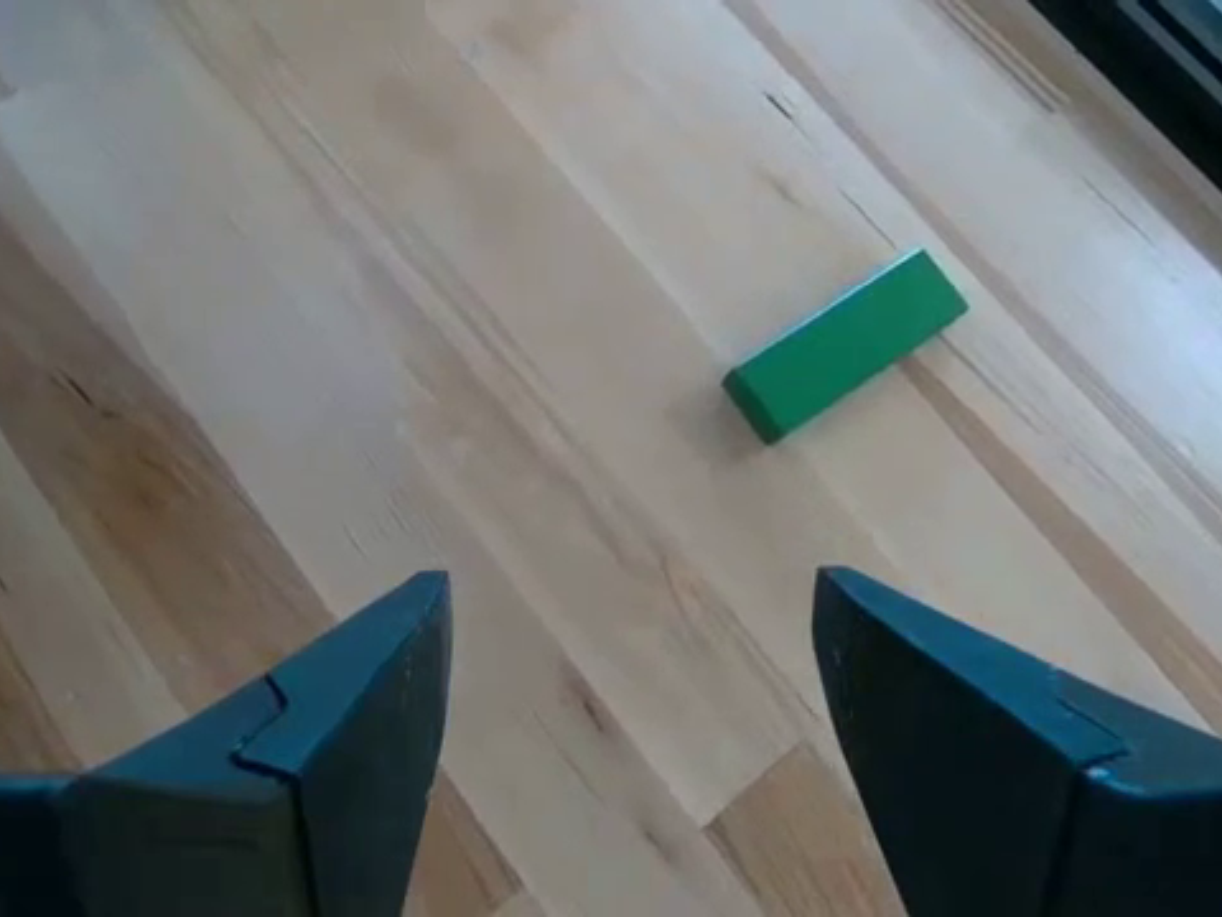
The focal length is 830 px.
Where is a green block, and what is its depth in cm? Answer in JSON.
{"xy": [849, 342], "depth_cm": 24.3}
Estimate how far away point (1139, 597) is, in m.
0.24
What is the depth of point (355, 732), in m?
0.07
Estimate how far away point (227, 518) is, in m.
0.23
